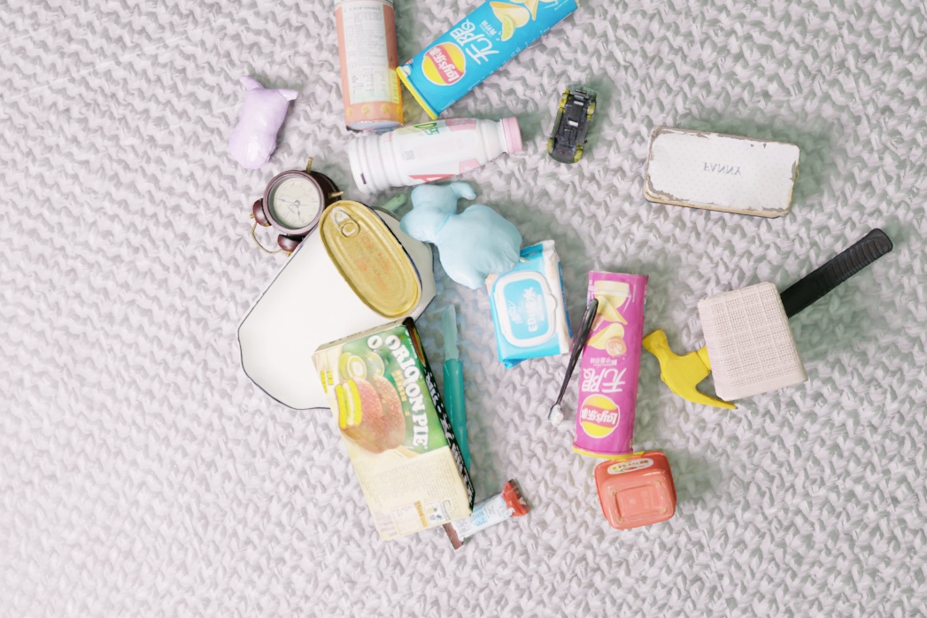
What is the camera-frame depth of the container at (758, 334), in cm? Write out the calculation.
Edges: (736, 290), (763, 393)
Actual size parallel to the image plane: about 11.6 cm
Size in pixels = sqrt((763 - 736)^2 + (393 - 290)^2) = 106 px
Focal length: about 810 px
Depth = focal length * actual size / size in pixels = 810 * 11.6 / 106 = 88.6 cm
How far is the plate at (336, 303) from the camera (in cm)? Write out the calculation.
Edges: (399, 220), (268, 395)
Actual size parallel to the image plane: about 25.9 cm
Size in pixels = sqrt((399 - 268)^2 + (395 - 220)^2) = 219 px
Depth = focal length * actual size / size in pixels = 810 * 25.9 / 219 = 95.8 cm
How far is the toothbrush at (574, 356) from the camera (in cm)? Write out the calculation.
Edges: (595, 297), (553, 425)
Actual size parallel to the image plane: about 15.4 cm
Size in pixels = sqrt((595 - 553)^2 + (425 - 297)^2) = 135 px
Depth = focal length * actual size / size in pixels = 810 * 15.4 / 135 = 92.4 cm
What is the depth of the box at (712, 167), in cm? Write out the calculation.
Edges: (645, 162), (795, 182)
Actual size parallel to the image plane: about 17.2 cm
Size in pixels = sqrt((795 - 645)^2 + (182 - 162)^2) = 151 px
Depth = focal length * actual size / size in pixels = 810 * 17.2 / 151 = 92.3 cm
